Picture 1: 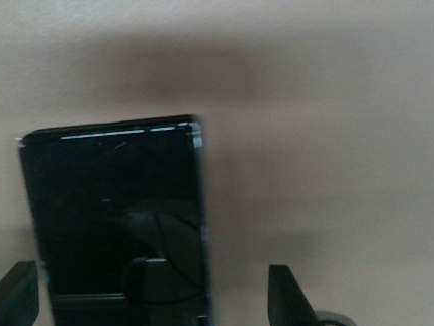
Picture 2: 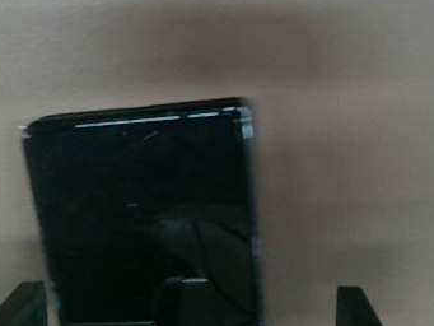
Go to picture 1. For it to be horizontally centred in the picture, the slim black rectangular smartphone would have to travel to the right.
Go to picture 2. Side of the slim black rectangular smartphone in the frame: left.
